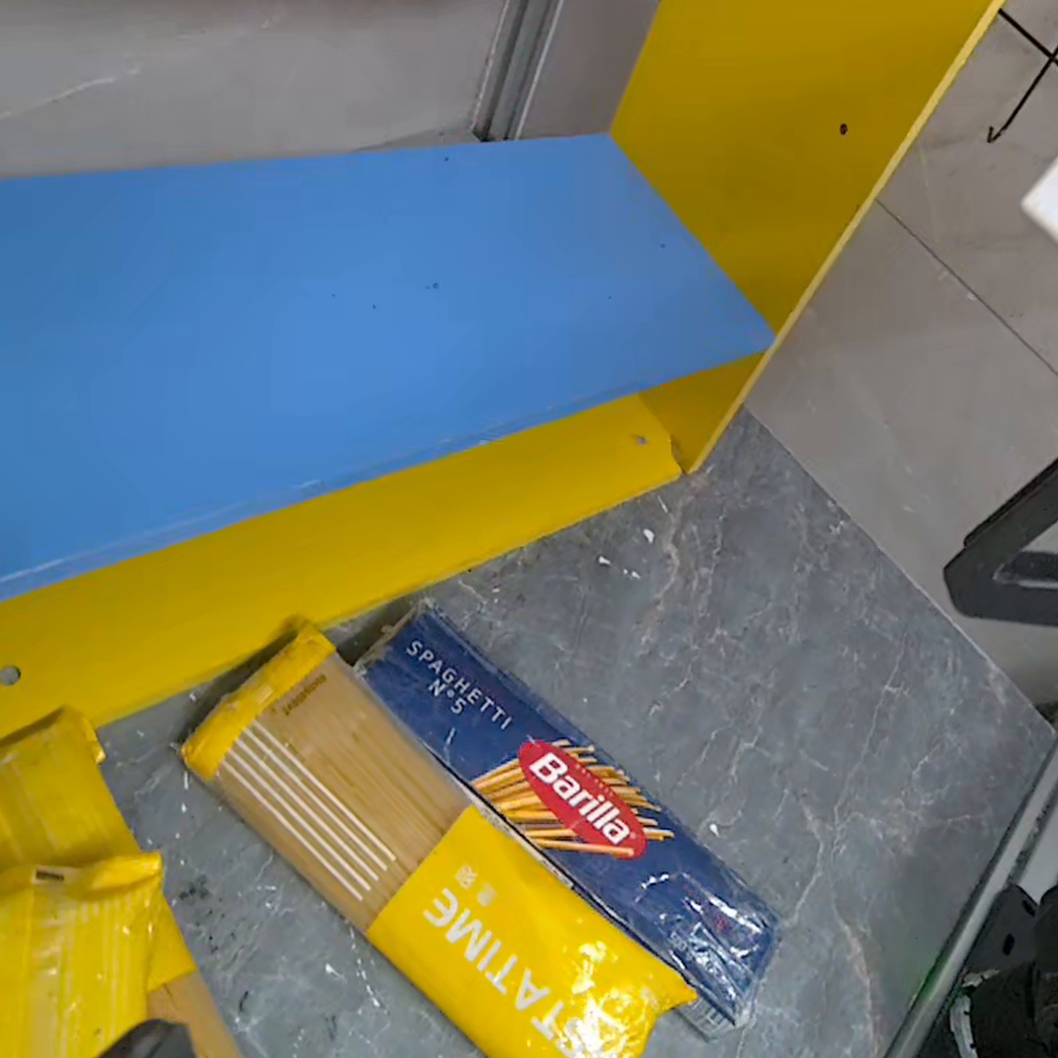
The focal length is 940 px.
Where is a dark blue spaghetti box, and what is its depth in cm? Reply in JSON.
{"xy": [618, 845], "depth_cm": 50.1}
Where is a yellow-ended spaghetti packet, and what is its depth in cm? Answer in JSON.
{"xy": [458, 904], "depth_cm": 45.9}
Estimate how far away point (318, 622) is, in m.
0.536
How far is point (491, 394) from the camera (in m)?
0.499
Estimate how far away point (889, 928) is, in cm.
59.1
